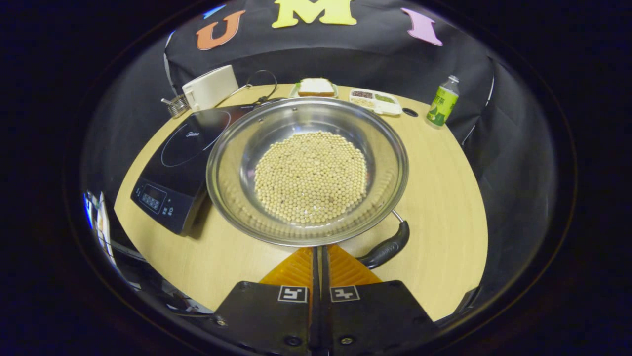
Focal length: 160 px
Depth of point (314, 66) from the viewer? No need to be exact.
about 52 centimetres

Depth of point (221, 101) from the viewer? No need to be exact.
about 47 centimetres

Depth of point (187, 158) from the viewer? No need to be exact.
about 22 centimetres

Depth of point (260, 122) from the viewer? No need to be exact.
about 24 centimetres

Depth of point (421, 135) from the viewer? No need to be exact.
about 34 centimetres

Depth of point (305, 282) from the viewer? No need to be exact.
about 8 centimetres

